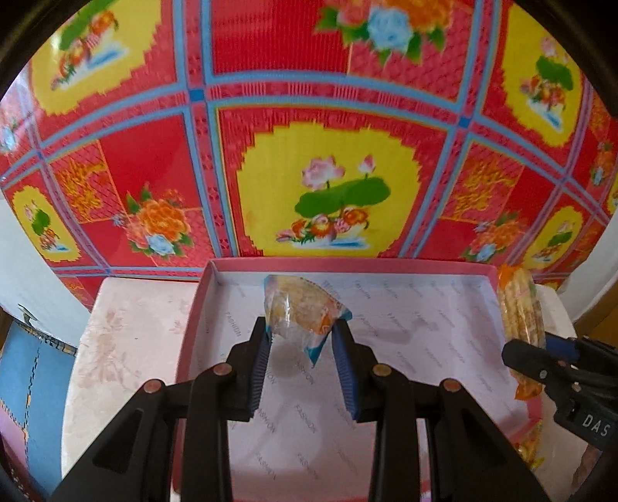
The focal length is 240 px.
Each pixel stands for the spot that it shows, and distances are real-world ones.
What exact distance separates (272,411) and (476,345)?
0.187 m

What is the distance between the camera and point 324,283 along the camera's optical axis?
0.647 ft

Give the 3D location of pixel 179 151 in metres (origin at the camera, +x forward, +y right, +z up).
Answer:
(0.112, -0.068, 0.064)

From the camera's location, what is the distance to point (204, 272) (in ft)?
0.550

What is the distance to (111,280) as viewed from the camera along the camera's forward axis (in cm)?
19.3

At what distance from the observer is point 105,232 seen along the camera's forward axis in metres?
0.151

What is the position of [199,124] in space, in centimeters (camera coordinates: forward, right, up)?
(10.1, -5.3, 7.4)

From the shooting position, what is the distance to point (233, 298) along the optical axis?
0.619ft

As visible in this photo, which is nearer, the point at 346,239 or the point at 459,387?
the point at 459,387

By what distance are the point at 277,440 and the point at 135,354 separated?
0.428 ft

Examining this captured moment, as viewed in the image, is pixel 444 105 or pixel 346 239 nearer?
pixel 444 105

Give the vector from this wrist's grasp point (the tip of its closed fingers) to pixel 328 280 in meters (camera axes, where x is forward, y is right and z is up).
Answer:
(0.066, 0.025, 0.020)

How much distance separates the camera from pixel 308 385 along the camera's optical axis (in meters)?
0.147

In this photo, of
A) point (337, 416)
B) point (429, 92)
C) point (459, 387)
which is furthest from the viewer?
point (337, 416)

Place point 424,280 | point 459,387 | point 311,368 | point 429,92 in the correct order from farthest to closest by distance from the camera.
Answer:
point 424,280 → point 311,368 → point 429,92 → point 459,387

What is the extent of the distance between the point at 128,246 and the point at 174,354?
0.100 meters

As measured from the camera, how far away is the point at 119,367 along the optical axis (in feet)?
0.453

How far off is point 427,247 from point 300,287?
0.395 ft

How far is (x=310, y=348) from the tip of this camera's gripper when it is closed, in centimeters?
1.7

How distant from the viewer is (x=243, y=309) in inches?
7.21

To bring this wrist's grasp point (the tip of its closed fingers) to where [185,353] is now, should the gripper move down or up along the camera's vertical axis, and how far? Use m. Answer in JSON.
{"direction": "down", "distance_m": 0.023}

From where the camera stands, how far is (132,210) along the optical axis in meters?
0.138

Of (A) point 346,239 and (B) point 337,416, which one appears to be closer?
(B) point 337,416

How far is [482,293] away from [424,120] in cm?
19.8

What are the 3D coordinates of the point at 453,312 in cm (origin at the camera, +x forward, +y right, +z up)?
(18.7, 14.8, -4.7)

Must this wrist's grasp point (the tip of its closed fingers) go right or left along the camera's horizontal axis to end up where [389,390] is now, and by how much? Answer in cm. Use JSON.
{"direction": "right", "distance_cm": 3.0}

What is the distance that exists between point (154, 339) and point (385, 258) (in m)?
0.203
